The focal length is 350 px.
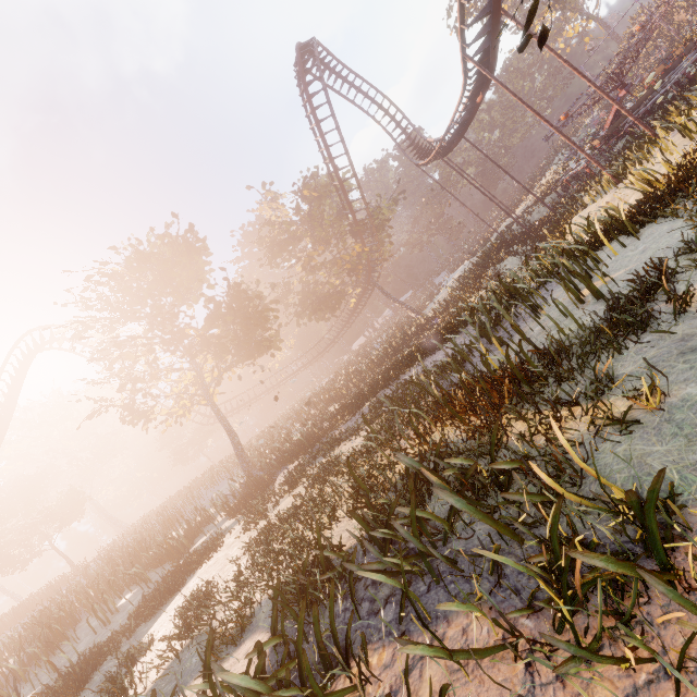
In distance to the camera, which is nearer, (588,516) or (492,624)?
(492,624)

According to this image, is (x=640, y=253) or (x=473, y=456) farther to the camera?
(x=640, y=253)

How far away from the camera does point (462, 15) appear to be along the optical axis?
14.3 meters

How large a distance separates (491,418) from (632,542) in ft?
9.39

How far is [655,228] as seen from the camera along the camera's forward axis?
7.27 meters

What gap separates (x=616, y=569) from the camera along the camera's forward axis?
186 cm

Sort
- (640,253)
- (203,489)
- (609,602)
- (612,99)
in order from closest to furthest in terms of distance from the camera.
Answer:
(609,602), (640,253), (612,99), (203,489)

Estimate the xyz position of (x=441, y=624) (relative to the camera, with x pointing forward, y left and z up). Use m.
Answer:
(2.86, -0.77, -2.27)

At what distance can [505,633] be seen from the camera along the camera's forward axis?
2.50 m

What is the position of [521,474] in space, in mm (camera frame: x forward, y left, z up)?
(3904, -1934, -1409)

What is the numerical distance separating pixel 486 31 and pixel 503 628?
68.0ft

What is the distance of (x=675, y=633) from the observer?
1.87 metres

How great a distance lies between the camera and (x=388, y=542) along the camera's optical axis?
4.32 meters

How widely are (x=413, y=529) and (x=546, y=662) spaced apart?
4.91 feet

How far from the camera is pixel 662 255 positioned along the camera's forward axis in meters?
5.99

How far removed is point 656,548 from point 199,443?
178 feet

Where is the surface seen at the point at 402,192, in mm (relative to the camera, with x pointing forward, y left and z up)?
(36812, -5694, 16508)

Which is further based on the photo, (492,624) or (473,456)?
(473,456)

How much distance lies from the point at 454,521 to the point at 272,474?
14.3 metres

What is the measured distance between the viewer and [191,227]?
65.7 feet

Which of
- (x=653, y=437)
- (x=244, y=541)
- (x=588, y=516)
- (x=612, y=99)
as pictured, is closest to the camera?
(x=588, y=516)

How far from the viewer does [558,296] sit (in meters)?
8.41

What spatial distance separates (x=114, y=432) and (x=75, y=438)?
529 cm
